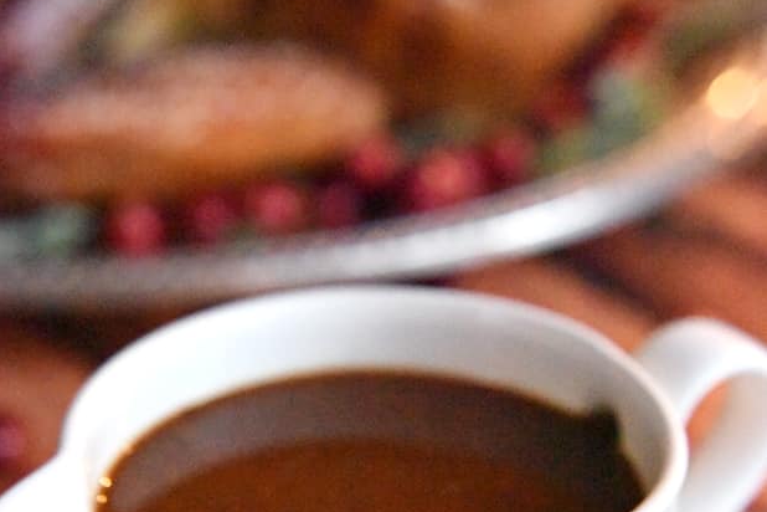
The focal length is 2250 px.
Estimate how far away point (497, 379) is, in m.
0.37
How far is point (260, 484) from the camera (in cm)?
34.3
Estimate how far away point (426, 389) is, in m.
0.37
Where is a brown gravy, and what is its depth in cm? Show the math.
Location: (374, 477)
Edges: (101, 485), (632, 472)
Span in the image = sqrt((632 - 101)^2 + (485 - 472)^2) = 531 px
Real span: about 8.2 cm
Depth = focal length * real span / span in the image = 2250 * 8.2 / 531 = 34.7 cm
